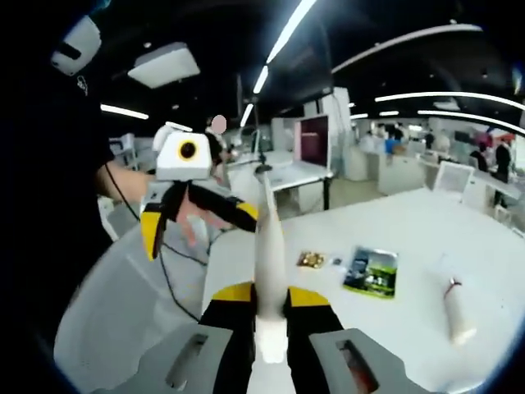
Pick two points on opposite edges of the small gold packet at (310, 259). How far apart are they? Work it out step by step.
Actual size ≈ 6.2 cm
Endpoints: (298, 258), (323, 261)
Size in pixels = √((323 - 298)² + (261 - 258)²) = 25 px
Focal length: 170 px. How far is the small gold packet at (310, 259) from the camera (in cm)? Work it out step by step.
Distance from the camera = focal length · actual size / size in pixels = 170 · 6.2 / 25 = 42.2 cm
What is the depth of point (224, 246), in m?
0.514
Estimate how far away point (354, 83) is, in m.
3.446
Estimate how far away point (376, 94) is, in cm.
357.0
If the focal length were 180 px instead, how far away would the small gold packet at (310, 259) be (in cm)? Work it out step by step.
Distance from the camera = focal length · actual size / size in pixels = 180 · 6.2 / 25 = 44.6 cm
